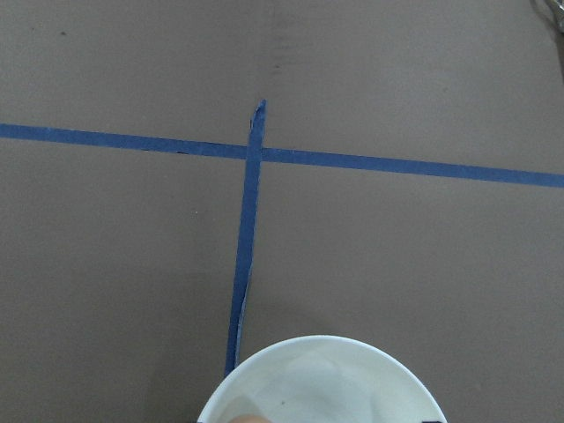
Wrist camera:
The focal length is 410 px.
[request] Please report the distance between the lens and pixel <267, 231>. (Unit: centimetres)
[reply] The camera is 25.4 centimetres from pixel <267, 231>.
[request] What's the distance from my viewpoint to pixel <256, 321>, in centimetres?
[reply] I'd say 23.6 centimetres.
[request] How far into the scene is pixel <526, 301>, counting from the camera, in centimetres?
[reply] Roughly 25.3 centimetres from the viewpoint.
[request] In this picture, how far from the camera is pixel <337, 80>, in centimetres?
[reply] About 29.1 centimetres.
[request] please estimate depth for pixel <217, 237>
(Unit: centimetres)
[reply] 25.0 centimetres, roughly.
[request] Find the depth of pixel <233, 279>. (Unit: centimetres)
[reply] 24.3 centimetres, roughly.
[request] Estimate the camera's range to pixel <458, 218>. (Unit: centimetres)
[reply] Roughly 26.7 centimetres from the viewpoint.
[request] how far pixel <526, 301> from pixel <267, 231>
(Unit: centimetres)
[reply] I'd say 16.6 centimetres.
